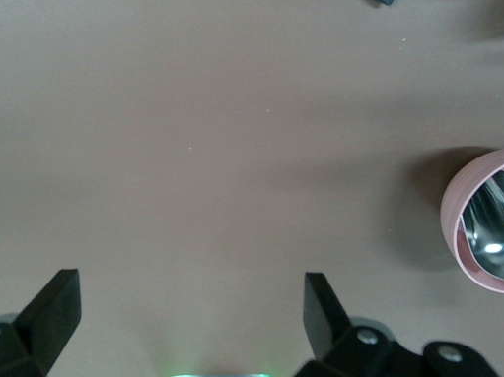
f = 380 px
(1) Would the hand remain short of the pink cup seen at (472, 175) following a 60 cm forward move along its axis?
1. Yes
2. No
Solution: 2.
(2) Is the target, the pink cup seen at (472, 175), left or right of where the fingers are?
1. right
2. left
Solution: 1.
